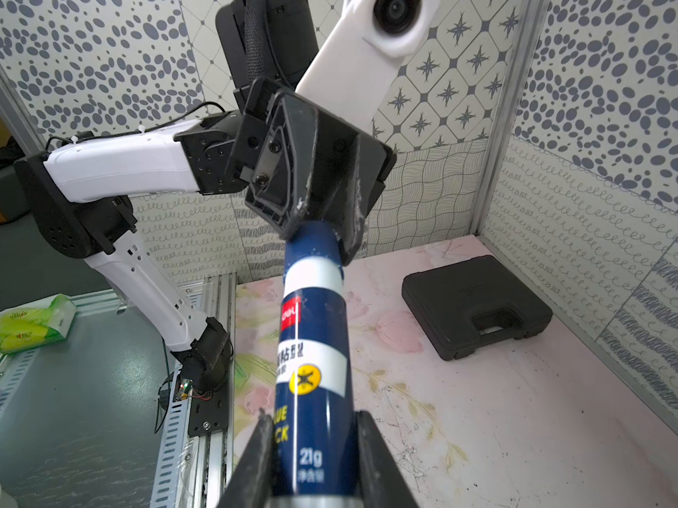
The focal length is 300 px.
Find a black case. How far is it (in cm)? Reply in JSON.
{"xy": [479, 304], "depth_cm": 60.8}
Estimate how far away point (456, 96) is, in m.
0.687
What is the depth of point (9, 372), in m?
0.664
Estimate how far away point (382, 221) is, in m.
0.843
